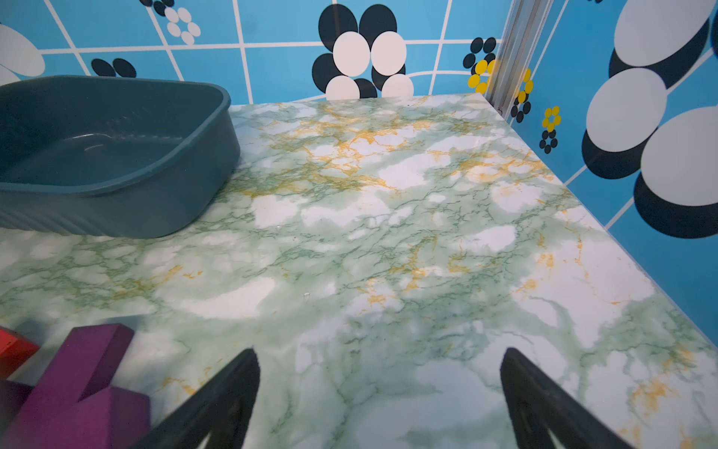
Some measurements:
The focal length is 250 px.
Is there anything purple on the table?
Yes, at lower left
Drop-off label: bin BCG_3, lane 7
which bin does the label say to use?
BCG_3
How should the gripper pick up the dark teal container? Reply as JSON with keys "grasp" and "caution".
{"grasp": "pinch one wall at the rim, one finger inside and one outside", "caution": "lift slowly and keep it level"}
Which side would I find the purple brick at column 89, row 360 on relative to my fingers, left or right? Use a full sentence.
In this image, the purple brick at column 89, row 360 sits on the gripper's left.
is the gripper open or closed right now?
open
Advance the TCP 13 mm along its approach direction: would it remain short of the purple brick at column 89, row 360? (Y/N)
Y
